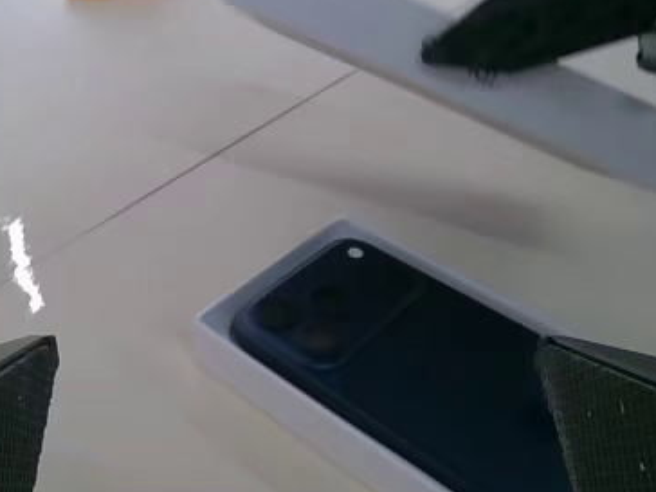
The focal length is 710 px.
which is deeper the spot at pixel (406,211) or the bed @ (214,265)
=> bed not visible
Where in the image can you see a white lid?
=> (451,78)
